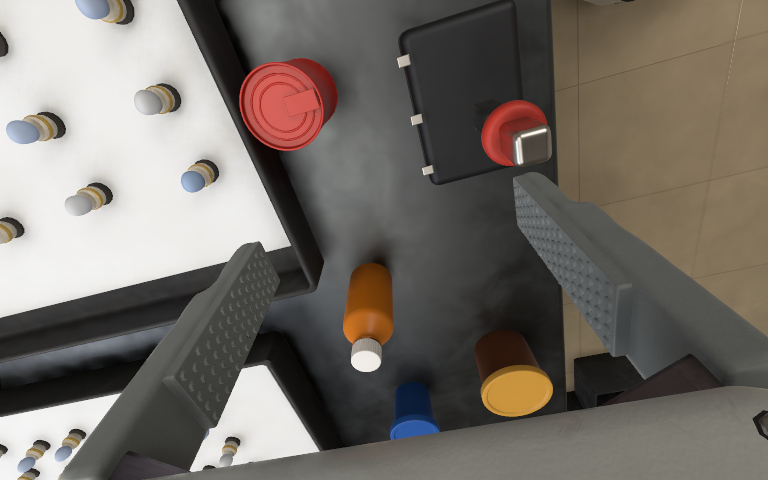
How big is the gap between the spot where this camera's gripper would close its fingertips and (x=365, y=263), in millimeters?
276

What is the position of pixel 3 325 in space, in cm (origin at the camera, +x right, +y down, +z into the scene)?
(-50.2, 11.3, 46.3)

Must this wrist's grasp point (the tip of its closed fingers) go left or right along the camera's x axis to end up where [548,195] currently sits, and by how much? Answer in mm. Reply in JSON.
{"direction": "right", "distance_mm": 52}

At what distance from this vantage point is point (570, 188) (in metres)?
1.135

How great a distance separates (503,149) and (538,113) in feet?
0.081

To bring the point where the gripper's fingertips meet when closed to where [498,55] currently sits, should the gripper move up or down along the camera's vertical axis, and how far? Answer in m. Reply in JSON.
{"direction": "up", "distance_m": 0.140}

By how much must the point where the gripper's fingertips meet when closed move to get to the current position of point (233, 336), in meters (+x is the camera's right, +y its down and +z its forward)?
(-0.051, 0.034, -0.031)

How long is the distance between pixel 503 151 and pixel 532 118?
2.0 centimetres

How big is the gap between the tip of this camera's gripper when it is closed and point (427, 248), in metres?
0.271

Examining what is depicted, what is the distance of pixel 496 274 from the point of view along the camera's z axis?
0.430 meters

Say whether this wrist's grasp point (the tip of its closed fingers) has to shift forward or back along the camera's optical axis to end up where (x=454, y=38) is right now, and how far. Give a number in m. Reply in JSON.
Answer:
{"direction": "forward", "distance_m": 0.119}

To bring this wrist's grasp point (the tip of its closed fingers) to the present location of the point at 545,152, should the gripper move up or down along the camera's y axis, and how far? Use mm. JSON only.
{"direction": "up", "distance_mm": 38}

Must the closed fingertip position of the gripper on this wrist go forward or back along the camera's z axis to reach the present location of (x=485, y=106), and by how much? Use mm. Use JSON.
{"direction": "forward", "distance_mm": 78}

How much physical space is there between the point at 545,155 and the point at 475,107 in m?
0.086

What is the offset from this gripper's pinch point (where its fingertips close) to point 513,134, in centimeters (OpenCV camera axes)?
(5.9, -4.7, 1.8)

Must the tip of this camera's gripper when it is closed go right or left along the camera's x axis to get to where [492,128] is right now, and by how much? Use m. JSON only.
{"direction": "right", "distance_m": 0.056}

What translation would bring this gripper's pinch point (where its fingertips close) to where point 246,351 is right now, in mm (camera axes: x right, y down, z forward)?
(-48, 41, -26)

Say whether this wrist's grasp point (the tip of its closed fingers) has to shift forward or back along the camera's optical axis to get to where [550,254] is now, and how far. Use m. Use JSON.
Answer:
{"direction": "back", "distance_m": 0.035}

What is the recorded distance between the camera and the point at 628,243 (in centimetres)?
8.3

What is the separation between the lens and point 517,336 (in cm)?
46.4
